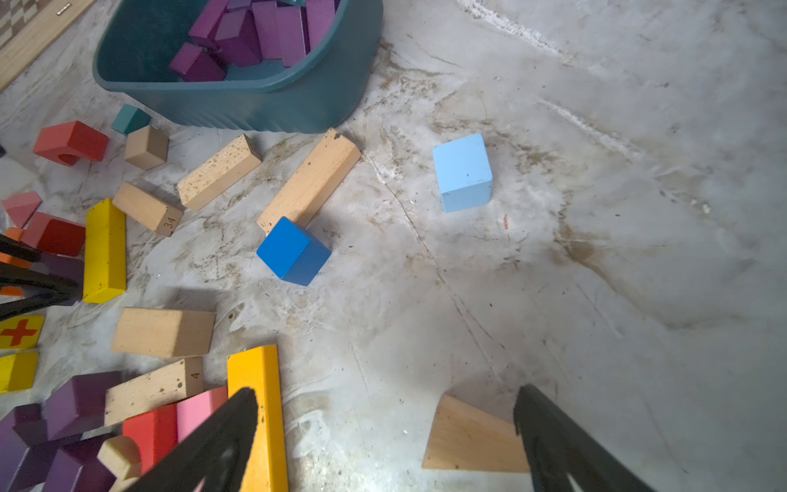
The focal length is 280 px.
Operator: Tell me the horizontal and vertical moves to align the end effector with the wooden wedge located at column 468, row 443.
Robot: right by 3.5 centimeters, down by 4.1 centimeters
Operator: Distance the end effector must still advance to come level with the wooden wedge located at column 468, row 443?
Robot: 1.0 centimeters
